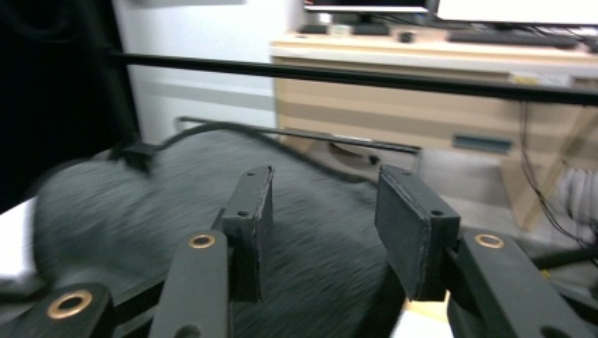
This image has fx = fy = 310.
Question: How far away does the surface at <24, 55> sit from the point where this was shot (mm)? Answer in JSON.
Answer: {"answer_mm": 1209}

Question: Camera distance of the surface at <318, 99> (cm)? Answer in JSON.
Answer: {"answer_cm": 144.3}

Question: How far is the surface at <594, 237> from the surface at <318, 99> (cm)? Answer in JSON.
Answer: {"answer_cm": 129.2}

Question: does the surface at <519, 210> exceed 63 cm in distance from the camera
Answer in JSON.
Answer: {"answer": true}

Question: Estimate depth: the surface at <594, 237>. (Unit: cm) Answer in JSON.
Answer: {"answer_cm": 125.4}

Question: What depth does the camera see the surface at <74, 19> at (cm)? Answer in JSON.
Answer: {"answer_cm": 125.9}

